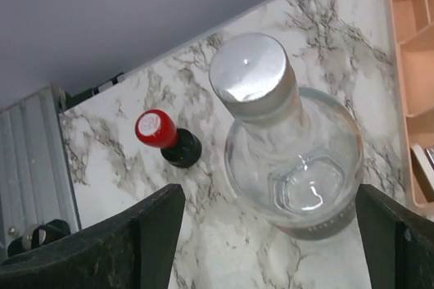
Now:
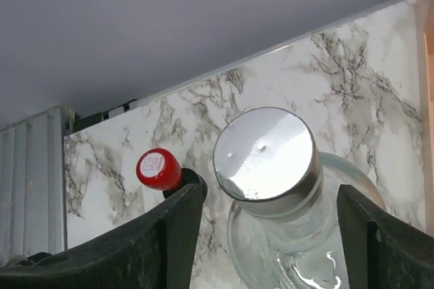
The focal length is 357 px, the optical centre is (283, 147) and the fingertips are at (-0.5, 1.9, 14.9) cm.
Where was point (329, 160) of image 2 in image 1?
[310, 93]
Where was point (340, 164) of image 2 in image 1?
[319, 96]
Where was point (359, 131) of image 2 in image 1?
[335, 79]
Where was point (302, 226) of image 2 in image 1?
[285, 133]
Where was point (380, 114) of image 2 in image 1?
[353, 61]
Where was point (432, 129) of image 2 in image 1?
[400, 68]
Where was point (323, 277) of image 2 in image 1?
[309, 194]
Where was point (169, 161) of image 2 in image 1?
[165, 120]
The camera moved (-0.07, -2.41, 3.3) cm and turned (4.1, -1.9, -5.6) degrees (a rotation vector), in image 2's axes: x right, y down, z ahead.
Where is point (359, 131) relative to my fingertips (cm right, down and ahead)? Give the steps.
Match in image 1: (335, 79)
Lens distortion: small
Corrected for the turn = (335, 79) rotated by (-4.1, 1.9, 5.6) degrees = (352, 111)
Parallax in y = 111 - 131 = -20 px
Pixels from centre = 111 - 147 = -36 px
Depth = (focal length * move down - pixels from centre * move ahead) / parallax = (357 * (-2.41) - (-36) * 3.3) / (-20) = (-860.37 - (-118.8)) / (-20) = -741.57 / (-20) = 37.1 cm
Right of the camera = (x - centre x) * depth / focal length = (359 - 283) * 37.1 / 357 = 7.9 cm
Down from the camera = (y - centre y) * depth / focal length = (131 - 147) * 37.1 / 357 = -1.7 cm
Offset = (right, down, depth) - fingertips = (7.9, -1.7, 37.1) - (-0.5, 1.9, 14.9) = (8.4, -3.6, 22.2) cm
Is that point where the fingertips would close? no
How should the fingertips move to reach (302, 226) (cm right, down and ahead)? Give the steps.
Match in image 1: (285, 133)
Lens distortion: small
Corrected for the turn = (285, 133) rotated by (-4.1, 1.9, 5.6) degrees = (297, 159)
Parallax in y = 159 - 226 = -67 px
Pixels from centre = 159 - 147 = 12 px
Depth = (focal length * move down - pixels from centre * move ahead) / parallax = (357 * (-2.41) - 12 * 3.3) / (-67) = (-860.37 - 39.6) / (-67) = -899.97 / (-67) = 13.4 cm
Right of the camera = (x - centre x) * depth / focal length = (302 - 283) * 13.4 / 357 = 0.7 cm
Down from the camera = (y - centre y) * depth / focal length = (226 - 147) * 13.4 / 357 = 3.0 cm
Offset = (right, down, depth) - fingertips = (0.7, 3.0, 13.4) - (-0.5, 1.9, 14.9) = (1.2, 1.1, -1.5) cm
Is that point where the fingertips would close? yes
